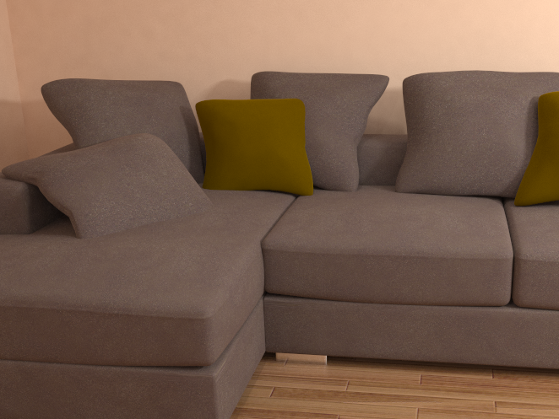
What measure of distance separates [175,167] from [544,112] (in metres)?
1.68

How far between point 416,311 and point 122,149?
1443 millimetres

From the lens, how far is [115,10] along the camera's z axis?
14.4 feet

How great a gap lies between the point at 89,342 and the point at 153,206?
80 cm

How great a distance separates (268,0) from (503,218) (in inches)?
73.4

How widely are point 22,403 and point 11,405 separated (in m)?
0.04

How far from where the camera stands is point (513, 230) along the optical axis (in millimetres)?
3025

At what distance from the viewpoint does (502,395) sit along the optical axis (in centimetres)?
281

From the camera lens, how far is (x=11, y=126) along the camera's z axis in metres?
4.59

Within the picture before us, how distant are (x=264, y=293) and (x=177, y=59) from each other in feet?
5.98

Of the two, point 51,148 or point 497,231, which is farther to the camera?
point 51,148

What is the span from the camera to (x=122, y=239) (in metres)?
2.97

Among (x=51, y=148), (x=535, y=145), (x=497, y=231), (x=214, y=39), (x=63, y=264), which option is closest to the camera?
(x=63, y=264)

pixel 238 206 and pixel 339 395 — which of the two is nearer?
pixel 339 395

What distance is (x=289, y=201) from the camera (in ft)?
11.8

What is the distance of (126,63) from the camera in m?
4.47

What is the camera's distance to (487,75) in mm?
3577

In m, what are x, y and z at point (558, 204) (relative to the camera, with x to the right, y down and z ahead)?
(1.25, -0.02, 3.29)

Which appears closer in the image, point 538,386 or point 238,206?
point 538,386

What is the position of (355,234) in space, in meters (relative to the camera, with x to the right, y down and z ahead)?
(0.31, 0.10, 3.00)

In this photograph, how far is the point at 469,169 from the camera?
344 centimetres

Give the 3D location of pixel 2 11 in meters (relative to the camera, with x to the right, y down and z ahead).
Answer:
(-1.60, -1.15, 4.50)

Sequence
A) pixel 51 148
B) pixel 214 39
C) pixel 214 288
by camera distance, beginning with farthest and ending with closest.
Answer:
pixel 51 148 → pixel 214 39 → pixel 214 288
